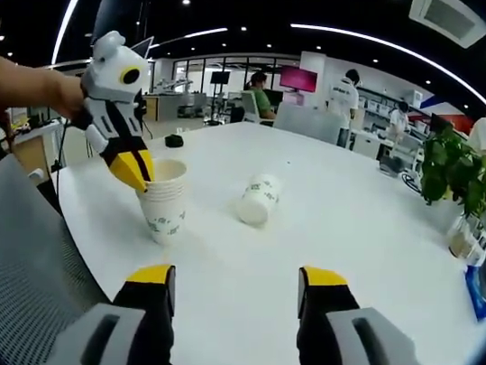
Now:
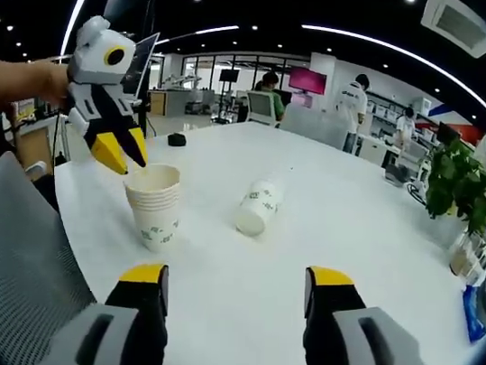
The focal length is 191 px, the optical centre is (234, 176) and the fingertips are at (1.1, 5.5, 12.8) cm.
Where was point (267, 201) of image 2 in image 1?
[268, 191]
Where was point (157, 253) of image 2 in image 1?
[164, 246]
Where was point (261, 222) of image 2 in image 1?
[264, 212]
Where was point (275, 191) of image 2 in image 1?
[275, 181]
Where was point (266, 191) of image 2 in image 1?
[267, 183]
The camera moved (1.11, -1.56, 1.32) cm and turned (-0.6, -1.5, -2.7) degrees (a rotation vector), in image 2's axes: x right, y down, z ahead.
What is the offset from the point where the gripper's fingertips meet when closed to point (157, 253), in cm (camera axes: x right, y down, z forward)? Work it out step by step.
Same point in image 1: (164, 246)
Lens distortion: too large to triangulate
Estimated depth ~ 24.4 cm
Right of the camera ~ -11.2 cm
Down from the camera ~ 11.1 cm
Offset = (right, down, depth) - fingertips = (-11.2, 11.1, 24.4) - (1.1, 5.5, 12.8) = (-12.3, 5.6, 11.6) cm
Between the fingers? no
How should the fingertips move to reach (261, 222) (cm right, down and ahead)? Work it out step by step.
Same point in image 1: (264, 212)
Lens distortion: too large to triangulate
Estimated depth ~ 28.6 cm
Right of the camera ~ 4.2 cm
Down from the camera ~ 7.1 cm
Offset = (right, down, depth) - fingertips = (4.2, 7.1, 28.6) - (1.1, 5.5, 12.8) = (3.1, 1.6, 15.8) cm
Between the fingers? no
